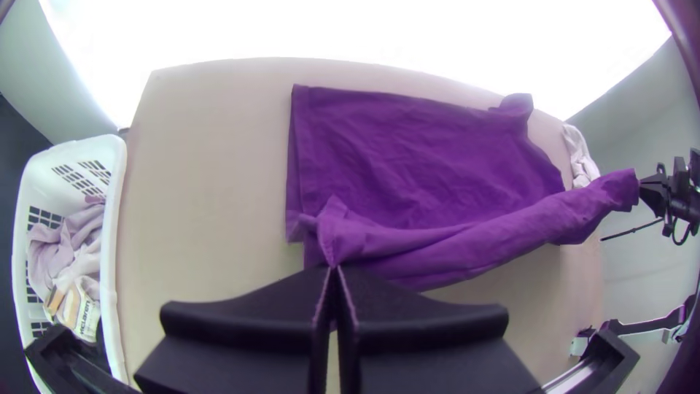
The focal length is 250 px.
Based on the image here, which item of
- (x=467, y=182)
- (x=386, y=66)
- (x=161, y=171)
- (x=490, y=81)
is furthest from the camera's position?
(x=490, y=81)

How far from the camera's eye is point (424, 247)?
14.9 centimetres

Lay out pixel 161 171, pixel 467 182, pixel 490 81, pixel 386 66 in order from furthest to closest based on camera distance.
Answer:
pixel 490 81 → pixel 386 66 → pixel 467 182 → pixel 161 171

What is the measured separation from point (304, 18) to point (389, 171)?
39.4 centimetres

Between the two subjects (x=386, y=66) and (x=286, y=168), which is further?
(x=386, y=66)

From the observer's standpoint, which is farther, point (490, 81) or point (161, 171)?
point (490, 81)

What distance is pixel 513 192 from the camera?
0.37 metres

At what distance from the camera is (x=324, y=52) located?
41.5cm

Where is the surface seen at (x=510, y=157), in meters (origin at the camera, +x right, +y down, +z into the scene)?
(0.345, -0.086, 0.395)

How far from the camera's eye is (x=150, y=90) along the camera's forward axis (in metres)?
0.32

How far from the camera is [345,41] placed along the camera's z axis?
0.44 meters

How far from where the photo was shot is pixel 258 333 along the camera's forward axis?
0.123 ft

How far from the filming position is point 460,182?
356 millimetres

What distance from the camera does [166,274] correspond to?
25.5cm

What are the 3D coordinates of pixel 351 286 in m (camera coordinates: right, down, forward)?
(0.006, 0.025, 0.072)

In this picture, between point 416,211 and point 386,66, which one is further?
point 386,66

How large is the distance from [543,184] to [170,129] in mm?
701

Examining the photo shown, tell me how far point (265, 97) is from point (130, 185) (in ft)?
0.80

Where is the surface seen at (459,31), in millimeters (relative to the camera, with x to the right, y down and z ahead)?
(319, -431, 465)

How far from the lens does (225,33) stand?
0.43 metres

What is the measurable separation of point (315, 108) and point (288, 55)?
146mm

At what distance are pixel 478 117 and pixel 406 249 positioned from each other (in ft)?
1.31

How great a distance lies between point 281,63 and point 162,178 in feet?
0.87
